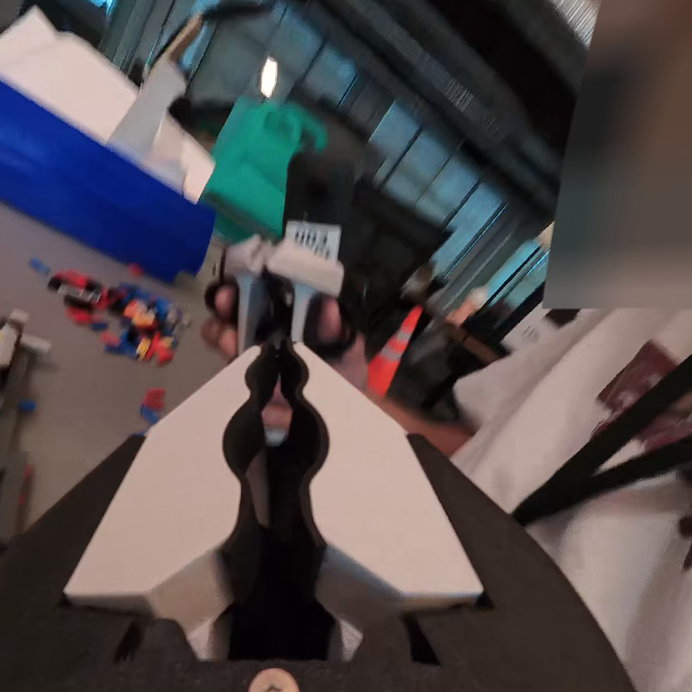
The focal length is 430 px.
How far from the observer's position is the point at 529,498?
0.942 ft

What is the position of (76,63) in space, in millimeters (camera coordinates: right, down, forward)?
(-324, -328, 506)

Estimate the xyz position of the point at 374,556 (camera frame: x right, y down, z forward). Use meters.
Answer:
(0.004, 0.035, 0.068)

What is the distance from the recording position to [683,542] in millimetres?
233

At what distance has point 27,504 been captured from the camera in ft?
0.547

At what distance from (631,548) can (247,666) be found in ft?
0.870

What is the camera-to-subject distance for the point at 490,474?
0.321 m

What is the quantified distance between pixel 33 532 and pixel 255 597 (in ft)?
0.585

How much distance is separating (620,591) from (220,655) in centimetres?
20.8

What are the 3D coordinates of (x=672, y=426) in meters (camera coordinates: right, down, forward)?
(0.180, 0.050, 0.273)

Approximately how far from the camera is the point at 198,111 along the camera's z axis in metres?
4.408

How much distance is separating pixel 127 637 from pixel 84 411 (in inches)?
9.01

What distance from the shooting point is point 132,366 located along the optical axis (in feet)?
1.015

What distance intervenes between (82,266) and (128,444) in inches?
14.93

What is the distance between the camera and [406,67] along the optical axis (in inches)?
210.74

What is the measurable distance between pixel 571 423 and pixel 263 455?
221 millimetres

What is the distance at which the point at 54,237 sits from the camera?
15.78 inches

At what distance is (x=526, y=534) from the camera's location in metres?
0.076
